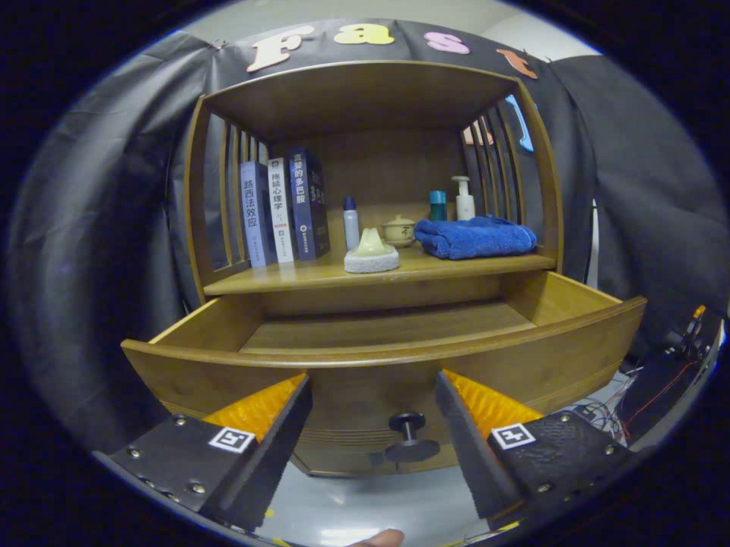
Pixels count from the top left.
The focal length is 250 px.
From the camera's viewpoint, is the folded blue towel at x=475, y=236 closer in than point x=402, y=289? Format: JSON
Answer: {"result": true}
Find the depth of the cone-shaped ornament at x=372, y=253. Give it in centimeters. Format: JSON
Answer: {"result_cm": 32.4}
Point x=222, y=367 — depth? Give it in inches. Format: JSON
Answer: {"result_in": 5.6}
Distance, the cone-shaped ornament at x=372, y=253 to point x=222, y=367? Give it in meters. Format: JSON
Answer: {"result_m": 0.237}
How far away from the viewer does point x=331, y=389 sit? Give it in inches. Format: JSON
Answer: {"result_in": 5.6}
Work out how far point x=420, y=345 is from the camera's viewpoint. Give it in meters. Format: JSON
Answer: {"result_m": 0.343}
